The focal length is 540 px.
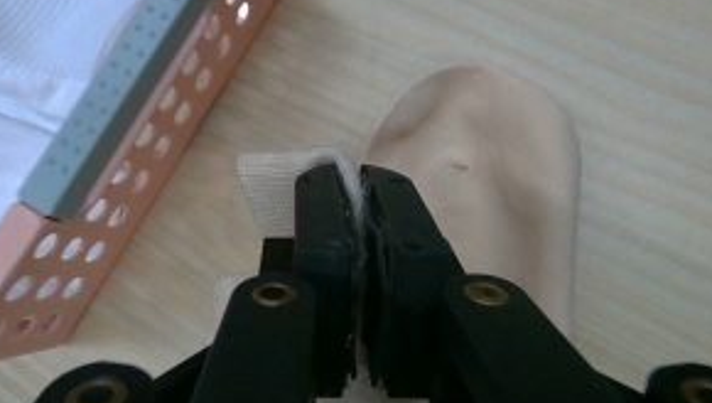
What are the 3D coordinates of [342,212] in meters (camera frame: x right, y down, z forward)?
(-0.003, 0.002, 0.092)

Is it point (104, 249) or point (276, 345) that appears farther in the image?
point (104, 249)

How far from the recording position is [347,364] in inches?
3.32

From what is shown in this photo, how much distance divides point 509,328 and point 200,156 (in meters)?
0.170

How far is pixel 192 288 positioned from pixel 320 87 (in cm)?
9.5

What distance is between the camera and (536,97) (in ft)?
0.624

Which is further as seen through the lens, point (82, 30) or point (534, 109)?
point (82, 30)

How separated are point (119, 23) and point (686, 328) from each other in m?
0.241

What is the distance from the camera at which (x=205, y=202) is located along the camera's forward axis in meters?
0.209

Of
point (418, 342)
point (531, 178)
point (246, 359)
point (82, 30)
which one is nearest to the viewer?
point (246, 359)

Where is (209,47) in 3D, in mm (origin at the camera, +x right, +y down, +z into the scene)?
(-53, -56, 186)

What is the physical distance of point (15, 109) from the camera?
0.203 m

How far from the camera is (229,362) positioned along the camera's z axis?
5.9cm

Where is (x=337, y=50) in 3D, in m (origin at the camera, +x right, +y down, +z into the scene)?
(-0.008, -0.062, 0.218)

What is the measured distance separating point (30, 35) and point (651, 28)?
0.248 meters

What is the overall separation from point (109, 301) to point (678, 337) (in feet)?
0.677

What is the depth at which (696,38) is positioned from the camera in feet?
0.694

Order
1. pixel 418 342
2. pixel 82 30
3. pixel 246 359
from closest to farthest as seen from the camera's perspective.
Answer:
pixel 246 359 → pixel 418 342 → pixel 82 30

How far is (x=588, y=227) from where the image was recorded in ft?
0.660

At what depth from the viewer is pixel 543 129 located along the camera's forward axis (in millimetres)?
188

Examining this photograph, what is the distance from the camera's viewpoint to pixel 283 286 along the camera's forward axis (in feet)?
0.246

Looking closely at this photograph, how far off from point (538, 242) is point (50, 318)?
6.70 inches

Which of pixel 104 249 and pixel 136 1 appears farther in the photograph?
pixel 136 1
